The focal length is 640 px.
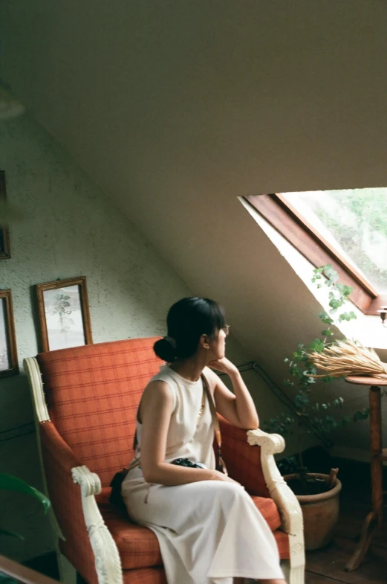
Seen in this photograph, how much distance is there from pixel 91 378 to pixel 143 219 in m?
0.90

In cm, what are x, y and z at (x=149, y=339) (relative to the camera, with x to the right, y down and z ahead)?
(-21, 22, 301)

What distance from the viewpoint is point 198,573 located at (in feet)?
6.75

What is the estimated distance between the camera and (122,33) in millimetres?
2189

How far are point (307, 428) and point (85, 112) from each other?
2403 mm

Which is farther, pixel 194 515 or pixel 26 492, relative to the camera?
pixel 194 515

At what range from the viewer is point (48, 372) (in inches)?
107

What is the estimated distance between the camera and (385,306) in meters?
3.17

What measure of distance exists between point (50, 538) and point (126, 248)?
1.43m

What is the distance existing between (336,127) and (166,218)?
1228 mm

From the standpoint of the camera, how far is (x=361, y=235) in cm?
314

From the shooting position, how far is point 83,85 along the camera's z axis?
258 cm

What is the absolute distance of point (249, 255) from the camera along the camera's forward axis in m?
3.14

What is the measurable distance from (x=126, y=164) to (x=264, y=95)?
3.18 feet

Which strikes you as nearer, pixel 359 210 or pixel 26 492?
pixel 26 492

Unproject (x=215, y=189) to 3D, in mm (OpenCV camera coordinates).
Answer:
(97, -447, 2809)

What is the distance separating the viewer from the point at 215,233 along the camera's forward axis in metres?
3.11

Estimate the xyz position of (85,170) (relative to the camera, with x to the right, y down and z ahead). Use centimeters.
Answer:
(-53, -59, 315)

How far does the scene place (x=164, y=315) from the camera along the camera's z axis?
349 centimetres

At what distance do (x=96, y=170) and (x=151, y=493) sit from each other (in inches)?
62.4

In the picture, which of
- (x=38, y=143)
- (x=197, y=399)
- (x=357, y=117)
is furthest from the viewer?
(x=38, y=143)

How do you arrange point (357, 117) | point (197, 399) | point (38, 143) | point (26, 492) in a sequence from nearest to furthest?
point (26, 492) < point (357, 117) < point (197, 399) < point (38, 143)
